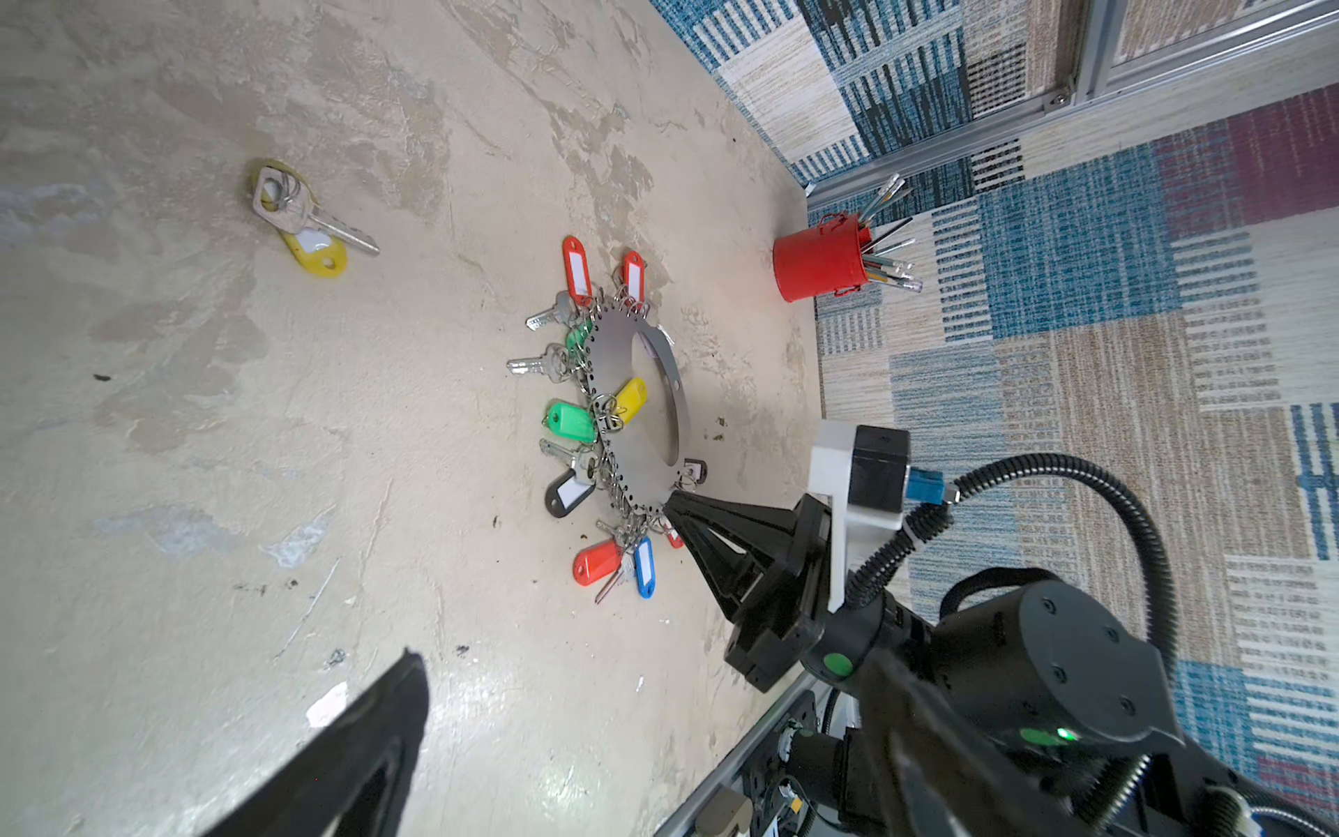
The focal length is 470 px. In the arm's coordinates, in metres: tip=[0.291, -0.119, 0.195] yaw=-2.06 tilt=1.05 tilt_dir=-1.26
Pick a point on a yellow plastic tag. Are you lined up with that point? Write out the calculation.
Yellow plastic tag: at (328, 260)
Spot straight below the gripper: (312, 586)
Error right in the picture ≈ -0.012 m, after correcting for the viewing angle (in raw pixels, the point is right of the landing spot)
Error up in the picture ≈ 0.139 m
Picture right, in the arm's axes = (cos(yaw), sin(yaw)) = (cos(-2.06), sin(-2.06)) = (-0.470, -0.883)
Picture up, in the arm's axes = (-sin(yaw), cos(yaw)) = (0.883, -0.470)
Move = error right · picture right + error up · picture up = -0.012 · (-0.470, -0.883) + 0.139 · (0.883, -0.470) = (0.128, -0.055) m
Goal = tip + move = (0.291, -0.119) + (0.128, -0.055) = (0.419, -0.174) m
Distance to move = √(0.128² + (-0.055)²) = 0.139 m
Lined up (within 0.02 m)? 0.139 ≥ 0.02, so no
